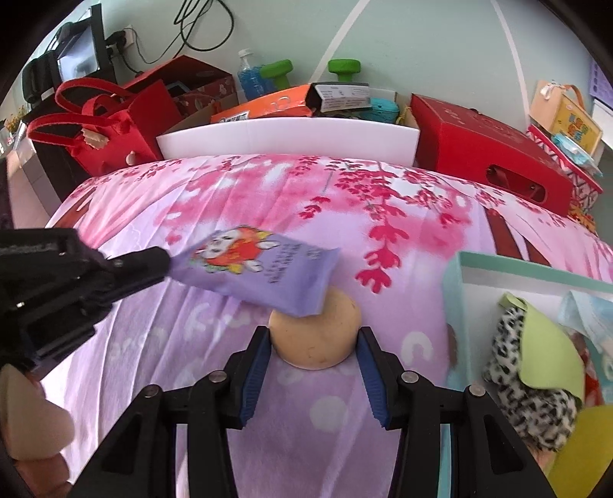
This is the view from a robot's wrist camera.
> How far does the camera sit from the white foam board located at [287, 134] in cm?
26.7
> Is the orange carton located at [268, 107] more remote from the camera than pixel [363, 450]? (Y/N)
Y
> Camera-to-tan soft ball located at [314, 337] range in cm?
11.3
> Depth to the red box located at [490, 153], please. (in cm)
24.9
> How far would I have to move to get from the orange carton located at [268, 107] to the blue bottle located at [249, 77] in a straight line in cm?
27.5
> Tell me whether the teal box located at [498, 264] is closer to the camera than the blue bottle located at [249, 77]. (Y/N)
Y
> How far away does pixel [409, 98] sit from the point where this was shot in cm?
41.3
